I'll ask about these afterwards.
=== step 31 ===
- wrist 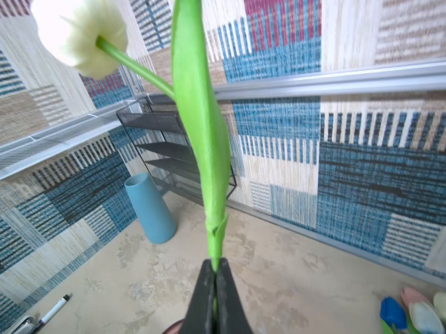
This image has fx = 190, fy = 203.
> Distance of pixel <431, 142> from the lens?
approximately 31.8 centimetres
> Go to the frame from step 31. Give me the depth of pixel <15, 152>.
approximately 46.9 centimetres
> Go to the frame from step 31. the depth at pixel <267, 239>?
approximately 54.4 centimetres
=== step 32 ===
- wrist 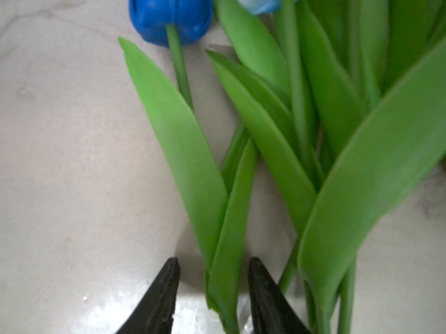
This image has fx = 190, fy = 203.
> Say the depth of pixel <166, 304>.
approximately 7.0 centimetres
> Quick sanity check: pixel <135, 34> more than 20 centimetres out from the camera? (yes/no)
no
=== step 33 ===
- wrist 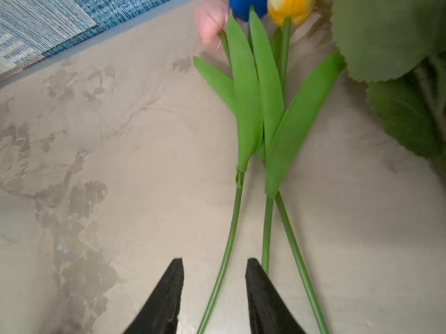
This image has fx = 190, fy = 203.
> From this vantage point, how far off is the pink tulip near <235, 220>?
approximately 15.1 centimetres
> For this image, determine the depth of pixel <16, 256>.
approximately 23.8 centimetres
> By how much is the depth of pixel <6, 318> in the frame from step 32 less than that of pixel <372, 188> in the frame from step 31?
31.5 centimetres
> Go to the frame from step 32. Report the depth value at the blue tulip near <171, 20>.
approximately 7.5 centimetres
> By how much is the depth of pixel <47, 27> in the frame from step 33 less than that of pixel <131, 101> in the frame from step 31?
40.8 centimetres
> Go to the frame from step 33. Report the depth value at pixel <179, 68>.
approximately 19.3 centimetres
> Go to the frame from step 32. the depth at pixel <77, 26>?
approximately 9.1 centimetres
